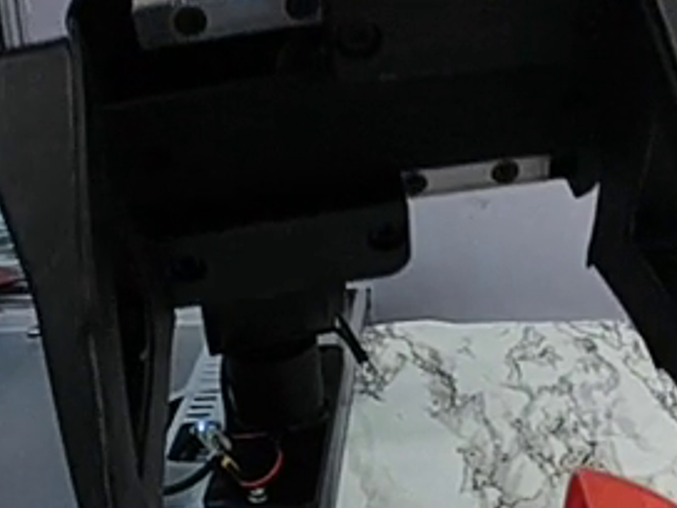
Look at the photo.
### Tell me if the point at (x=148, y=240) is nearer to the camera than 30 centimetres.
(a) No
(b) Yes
(b) Yes

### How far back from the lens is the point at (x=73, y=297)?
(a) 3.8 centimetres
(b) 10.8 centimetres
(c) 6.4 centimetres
(b) 10.8 centimetres

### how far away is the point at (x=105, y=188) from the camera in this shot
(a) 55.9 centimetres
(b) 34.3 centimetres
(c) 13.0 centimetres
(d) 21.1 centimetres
(c) 13.0 centimetres

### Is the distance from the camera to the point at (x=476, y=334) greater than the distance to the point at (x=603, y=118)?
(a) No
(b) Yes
(b) Yes

